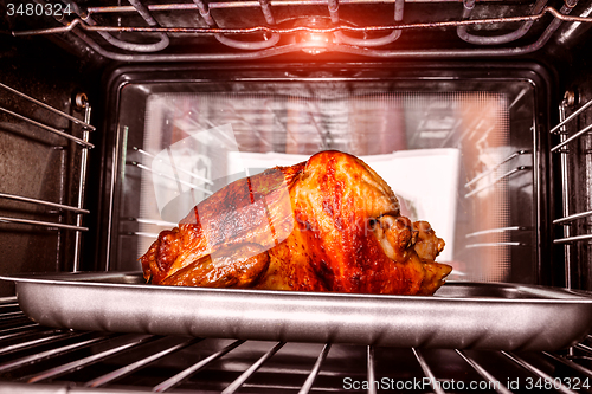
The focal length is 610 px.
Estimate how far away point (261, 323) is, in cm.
41.0
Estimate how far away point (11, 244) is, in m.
0.550
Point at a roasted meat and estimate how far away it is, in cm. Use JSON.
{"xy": [302, 236], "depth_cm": 51.7}
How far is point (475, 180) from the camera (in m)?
0.664
